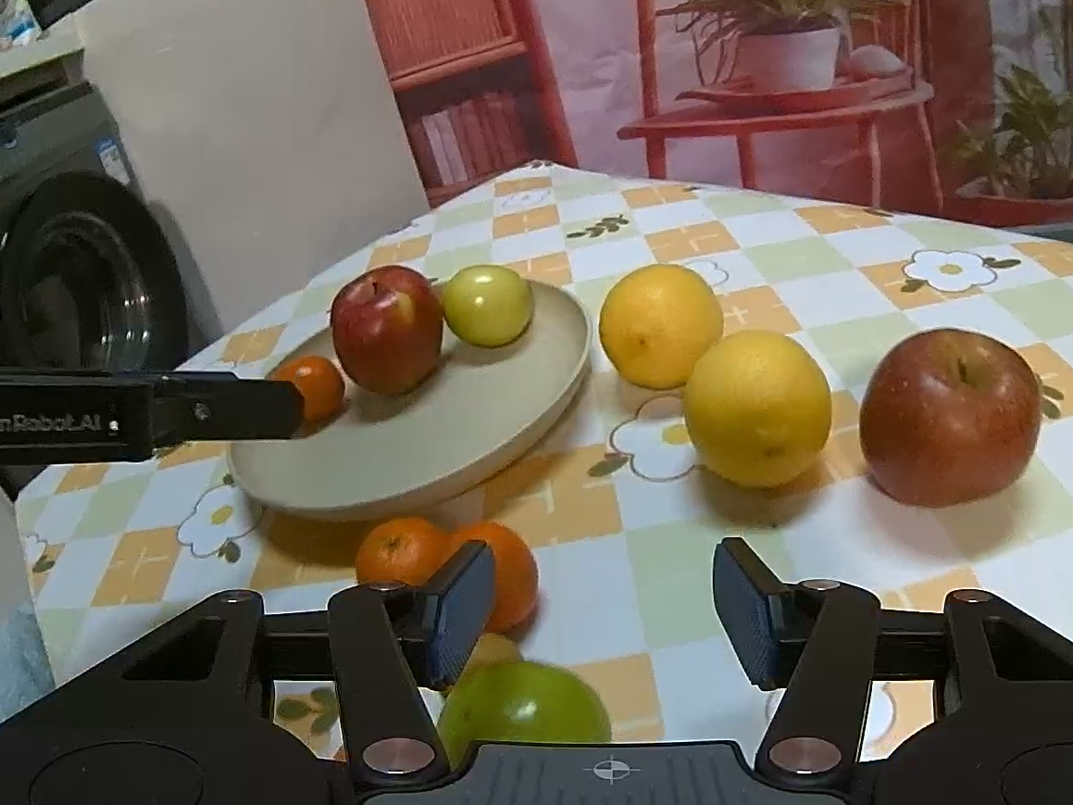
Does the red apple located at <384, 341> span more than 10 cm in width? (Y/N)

N

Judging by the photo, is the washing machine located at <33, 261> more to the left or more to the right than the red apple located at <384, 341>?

left

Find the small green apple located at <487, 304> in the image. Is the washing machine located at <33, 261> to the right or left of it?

left

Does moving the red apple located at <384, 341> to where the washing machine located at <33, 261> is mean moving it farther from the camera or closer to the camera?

farther

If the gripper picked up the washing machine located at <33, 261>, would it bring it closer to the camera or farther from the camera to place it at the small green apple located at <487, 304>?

closer

